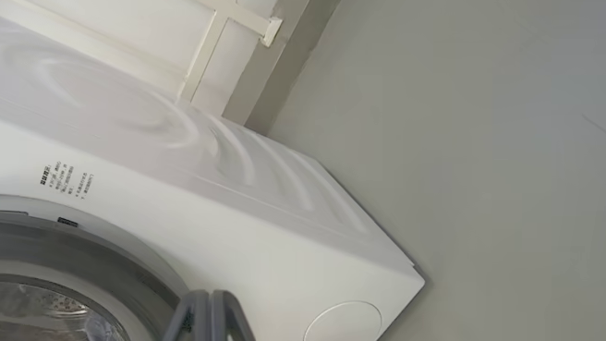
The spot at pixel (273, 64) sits 1140 millimeters from the camera.
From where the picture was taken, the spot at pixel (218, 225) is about 457 millimeters away.
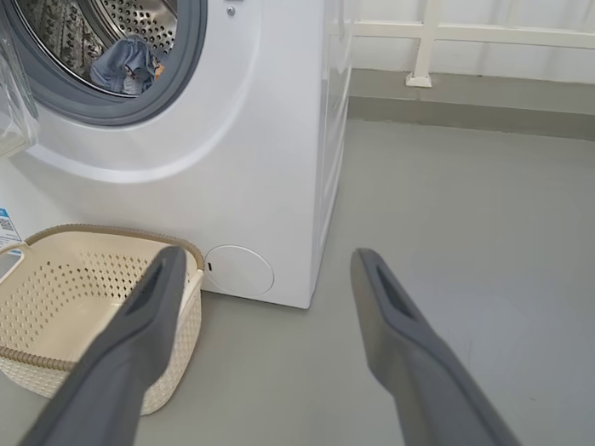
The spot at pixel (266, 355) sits 588 millimeters from the camera.
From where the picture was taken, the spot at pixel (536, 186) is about 947 millimeters away.
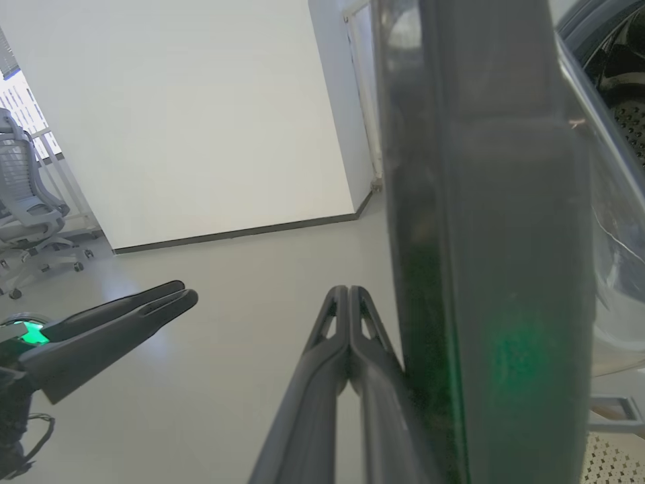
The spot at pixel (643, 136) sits 494 millimeters from the camera.
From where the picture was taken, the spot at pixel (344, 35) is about 1604 millimeters away.
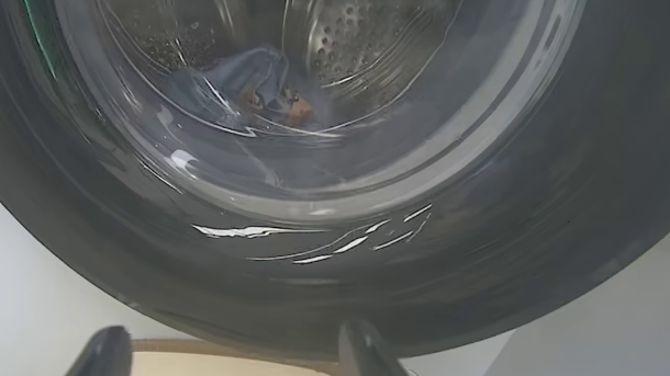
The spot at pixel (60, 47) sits 335 millimeters from the camera.
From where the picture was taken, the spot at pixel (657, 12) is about 323 millimeters away.
